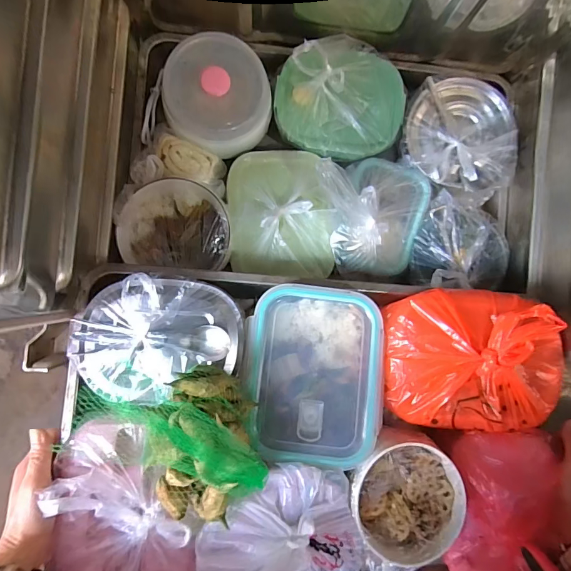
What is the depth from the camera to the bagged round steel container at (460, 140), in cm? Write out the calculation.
Opposite edges: (473, 78), (473, 204)
Actual size across the view ≈ 18.6 cm
Size in pixels = 204 - 78 = 126 px
Focal length ≈ 370 px
Distance = focal length * actual size / size in pixels = 370 * 18.6 / 126 = 54.6 cm
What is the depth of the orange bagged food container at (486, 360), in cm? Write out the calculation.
Opposite edges: (384, 360), (564, 360)
Actual size across the view ≈ 20.1 cm
Size in pixels = 564 - 384 = 180 px
Distance = focal length * actual size / size in pixels = 370 * 20.1 / 180 = 41.3 cm
